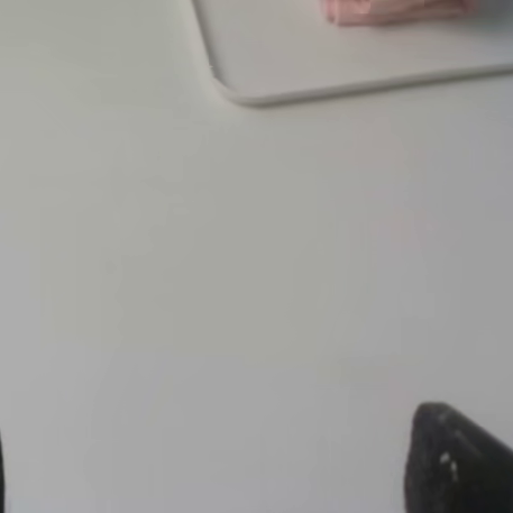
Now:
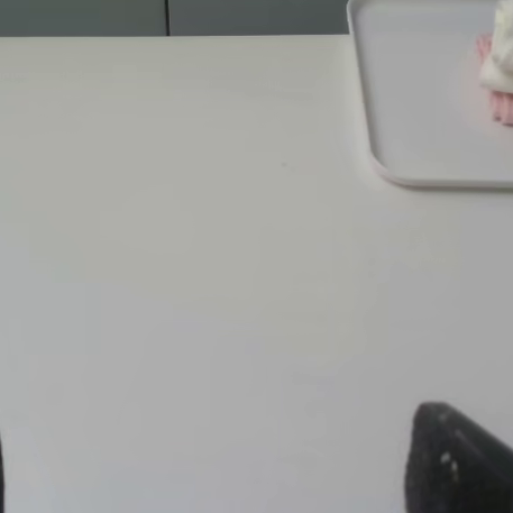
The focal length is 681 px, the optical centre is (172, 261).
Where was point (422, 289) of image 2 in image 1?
[280, 204]
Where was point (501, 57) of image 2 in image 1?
out of view
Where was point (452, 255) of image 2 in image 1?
[304, 165]
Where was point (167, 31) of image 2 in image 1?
out of view
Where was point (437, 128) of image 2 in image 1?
[273, 38]
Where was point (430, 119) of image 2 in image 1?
[265, 29]
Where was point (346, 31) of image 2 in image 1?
out of view
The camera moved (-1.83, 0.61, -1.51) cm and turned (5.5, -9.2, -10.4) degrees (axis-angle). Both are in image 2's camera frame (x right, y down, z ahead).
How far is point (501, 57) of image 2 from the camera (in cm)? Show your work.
In image 1: out of view, so can't triangulate
Depth by eye ≈ 51.0 cm
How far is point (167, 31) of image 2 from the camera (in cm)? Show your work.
In image 1: out of view, so can't triangulate
Depth by eye ≈ 67.2 cm
